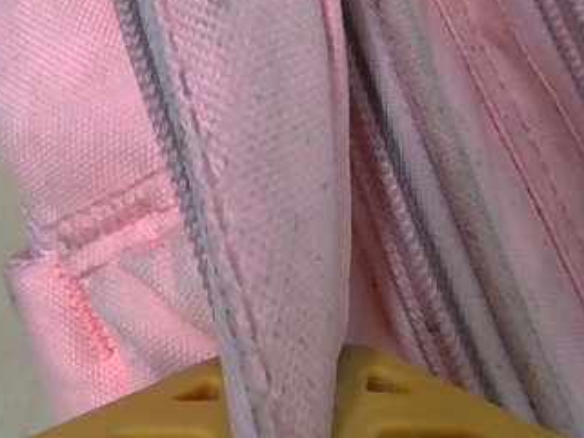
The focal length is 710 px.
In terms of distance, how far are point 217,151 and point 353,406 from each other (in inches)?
1.21

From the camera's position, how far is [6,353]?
26.0 cm

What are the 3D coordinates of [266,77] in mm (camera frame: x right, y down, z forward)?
(-3, -16, 77)

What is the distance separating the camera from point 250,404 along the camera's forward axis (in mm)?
70

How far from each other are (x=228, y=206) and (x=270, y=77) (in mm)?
16

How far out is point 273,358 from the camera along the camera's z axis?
0.072 m

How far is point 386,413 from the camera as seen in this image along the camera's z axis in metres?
0.076

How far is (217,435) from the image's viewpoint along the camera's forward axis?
0.239 ft

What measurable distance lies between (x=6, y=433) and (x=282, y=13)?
0.226 m

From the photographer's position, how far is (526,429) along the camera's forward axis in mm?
74

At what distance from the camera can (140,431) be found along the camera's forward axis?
0.246 ft

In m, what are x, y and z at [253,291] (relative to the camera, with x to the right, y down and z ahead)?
(-0.004, 0.007, 0.073)

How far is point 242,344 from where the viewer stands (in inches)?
2.80

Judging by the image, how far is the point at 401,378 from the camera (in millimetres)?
85

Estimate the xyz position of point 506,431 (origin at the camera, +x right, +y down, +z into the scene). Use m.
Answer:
(0.021, 0.021, 0.073)
